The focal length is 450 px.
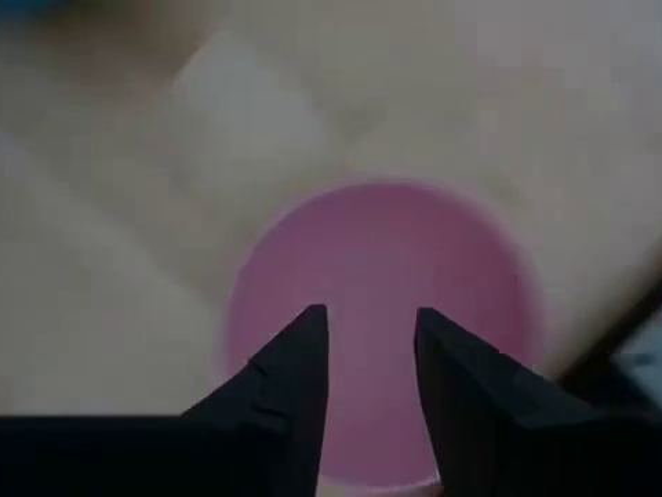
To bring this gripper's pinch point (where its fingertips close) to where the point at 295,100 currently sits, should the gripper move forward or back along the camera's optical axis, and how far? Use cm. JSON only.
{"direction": "forward", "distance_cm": 14.6}

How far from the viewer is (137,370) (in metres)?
0.27

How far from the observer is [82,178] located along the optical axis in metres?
0.26

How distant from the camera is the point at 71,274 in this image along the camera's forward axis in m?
0.26

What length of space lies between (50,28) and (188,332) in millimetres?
187

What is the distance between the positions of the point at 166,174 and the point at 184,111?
0.123ft

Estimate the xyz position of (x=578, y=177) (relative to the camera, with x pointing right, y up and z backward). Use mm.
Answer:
(147, 42, -268)

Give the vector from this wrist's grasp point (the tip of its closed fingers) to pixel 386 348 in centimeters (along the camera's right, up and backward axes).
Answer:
(2.3, -3.9, -15.3)

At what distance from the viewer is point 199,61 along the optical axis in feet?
0.82

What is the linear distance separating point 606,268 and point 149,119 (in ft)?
0.94

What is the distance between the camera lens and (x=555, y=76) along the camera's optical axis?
0.26 meters

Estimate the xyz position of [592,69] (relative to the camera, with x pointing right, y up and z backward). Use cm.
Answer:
(15.1, 10.3, -26.0)

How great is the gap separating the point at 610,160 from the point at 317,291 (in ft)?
0.62

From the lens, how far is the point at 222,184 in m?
0.26

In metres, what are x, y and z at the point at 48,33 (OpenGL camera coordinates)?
(-0.156, 0.118, -0.245)

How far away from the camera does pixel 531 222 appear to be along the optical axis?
0.27m

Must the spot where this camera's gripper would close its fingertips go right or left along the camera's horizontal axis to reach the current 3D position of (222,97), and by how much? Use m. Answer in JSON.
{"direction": "left", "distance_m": 0.070}

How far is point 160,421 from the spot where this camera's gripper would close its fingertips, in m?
0.07

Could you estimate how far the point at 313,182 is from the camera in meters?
0.26

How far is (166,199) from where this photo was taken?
26.0cm

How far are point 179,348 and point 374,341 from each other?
0.389 ft

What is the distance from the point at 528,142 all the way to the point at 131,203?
0.23 metres
